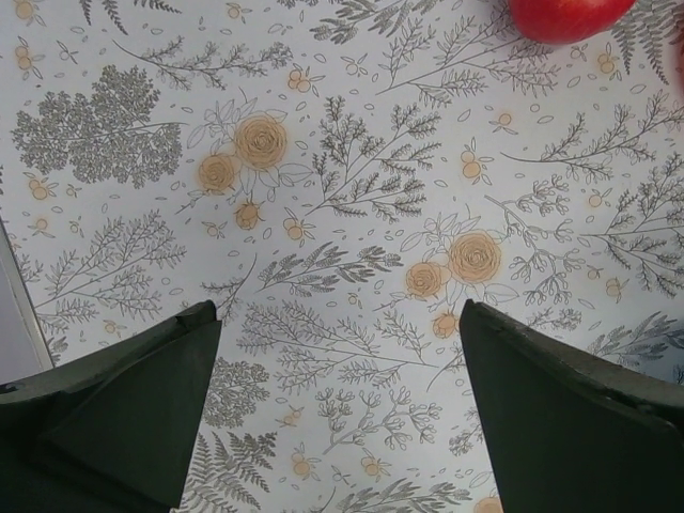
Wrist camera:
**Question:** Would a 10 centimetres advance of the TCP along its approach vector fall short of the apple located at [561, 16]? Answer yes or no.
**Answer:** Yes.

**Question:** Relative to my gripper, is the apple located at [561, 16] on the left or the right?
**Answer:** Right.

